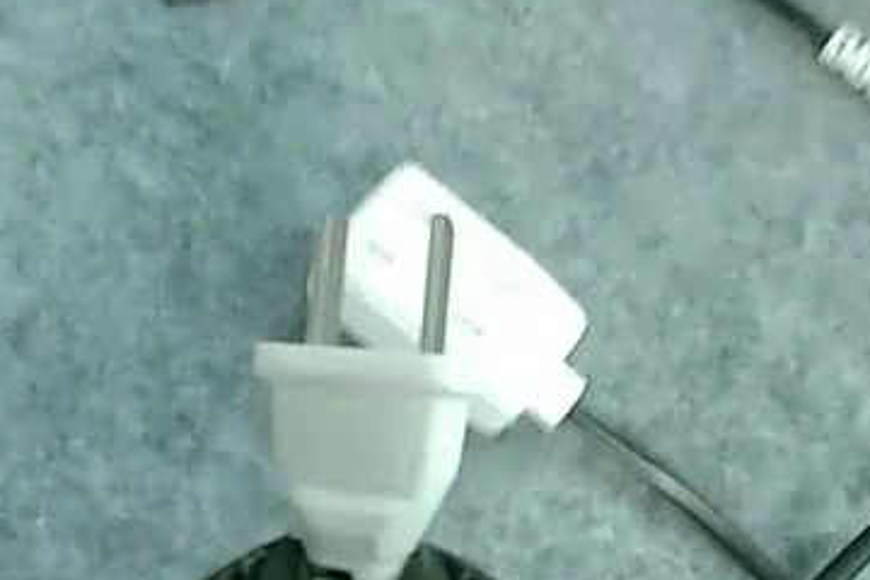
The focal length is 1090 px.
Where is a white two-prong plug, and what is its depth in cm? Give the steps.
Position in the image: (368, 421)
Edges: (285, 478), (462, 448)
Size in the image = sqrt((462 - 285)**2 + (478 - 448)**2) = 180 px
Real size ~ 1.9 cm
Distance from the camera = focal length * real size / size in the image = 1090 * 1.9 / 180 = 11.5 cm
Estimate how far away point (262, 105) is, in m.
0.232
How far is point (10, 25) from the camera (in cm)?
22.5
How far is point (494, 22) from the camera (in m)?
0.253
